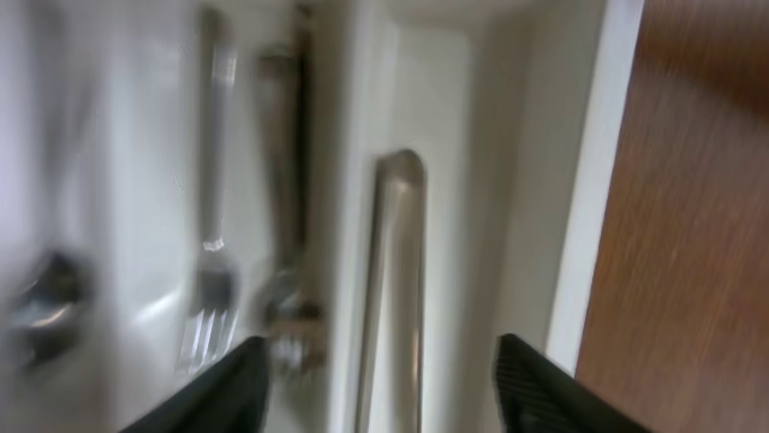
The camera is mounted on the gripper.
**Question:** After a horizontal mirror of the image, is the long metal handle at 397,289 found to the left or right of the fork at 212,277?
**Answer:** Left.

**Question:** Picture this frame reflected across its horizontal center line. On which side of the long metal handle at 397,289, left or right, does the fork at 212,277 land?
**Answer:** Left.

